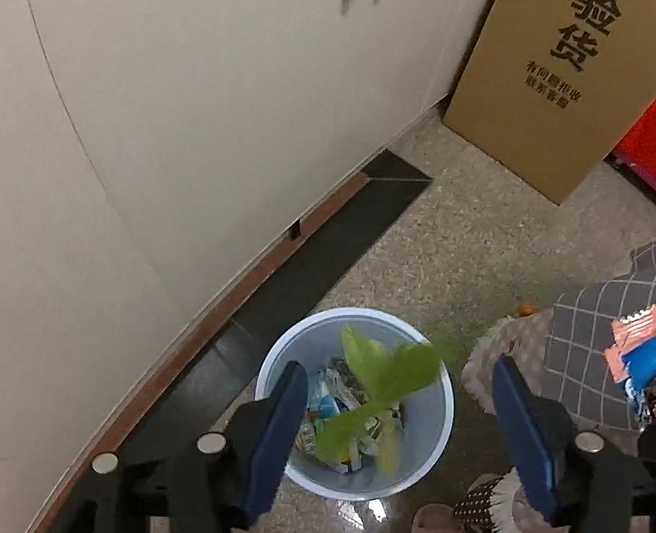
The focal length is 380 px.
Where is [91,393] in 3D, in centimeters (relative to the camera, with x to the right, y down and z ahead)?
(-37.5, 18.7, 48.7)

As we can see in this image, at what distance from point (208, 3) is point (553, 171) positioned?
3.121 feet

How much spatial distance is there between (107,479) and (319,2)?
46.9 centimetres

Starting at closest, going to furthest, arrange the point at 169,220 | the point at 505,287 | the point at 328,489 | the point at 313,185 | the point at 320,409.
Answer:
the point at 328,489
the point at 169,220
the point at 320,409
the point at 313,185
the point at 505,287

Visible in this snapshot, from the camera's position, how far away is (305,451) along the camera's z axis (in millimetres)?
597

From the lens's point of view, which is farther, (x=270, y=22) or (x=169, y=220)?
(x=169, y=220)

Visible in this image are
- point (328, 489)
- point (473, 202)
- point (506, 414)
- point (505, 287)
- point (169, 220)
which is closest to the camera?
point (506, 414)

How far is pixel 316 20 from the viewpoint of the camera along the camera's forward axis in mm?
397

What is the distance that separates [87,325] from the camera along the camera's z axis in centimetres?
41.1

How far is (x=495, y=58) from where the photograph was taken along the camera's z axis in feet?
2.578

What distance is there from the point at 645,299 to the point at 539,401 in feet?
0.908

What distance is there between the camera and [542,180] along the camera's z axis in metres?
0.935

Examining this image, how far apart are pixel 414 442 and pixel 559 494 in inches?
19.86

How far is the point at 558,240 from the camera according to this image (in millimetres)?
891

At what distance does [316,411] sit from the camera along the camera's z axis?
61.4cm

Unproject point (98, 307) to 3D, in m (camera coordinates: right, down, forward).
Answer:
(-0.290, 0.048, 0.415)

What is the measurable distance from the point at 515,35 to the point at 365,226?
59.1cm

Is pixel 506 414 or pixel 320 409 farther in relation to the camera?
pixel 320 409

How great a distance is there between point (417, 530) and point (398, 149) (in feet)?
2.947

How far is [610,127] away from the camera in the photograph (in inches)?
27.18

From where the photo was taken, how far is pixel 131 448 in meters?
0.615

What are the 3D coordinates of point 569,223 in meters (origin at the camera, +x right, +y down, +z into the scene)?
(0.674, -0.127, 0.923)
